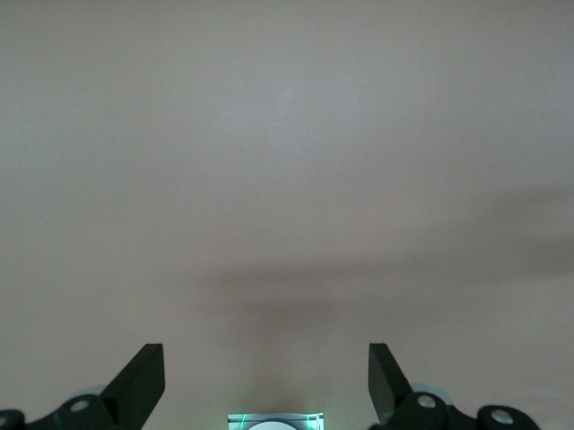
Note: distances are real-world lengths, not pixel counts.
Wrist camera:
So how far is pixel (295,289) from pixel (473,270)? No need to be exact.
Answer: 306mm
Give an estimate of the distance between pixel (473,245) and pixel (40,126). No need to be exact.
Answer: 728mm
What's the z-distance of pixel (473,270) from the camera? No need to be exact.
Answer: 590mm
